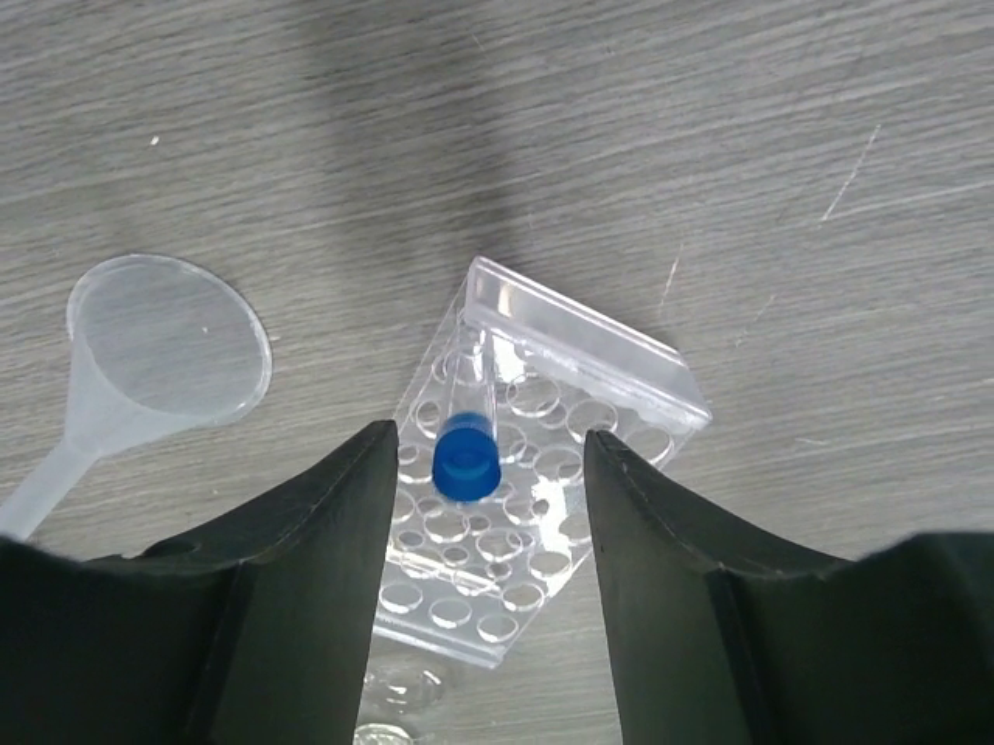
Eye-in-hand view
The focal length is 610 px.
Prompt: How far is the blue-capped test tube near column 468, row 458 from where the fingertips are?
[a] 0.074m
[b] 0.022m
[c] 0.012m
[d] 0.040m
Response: d

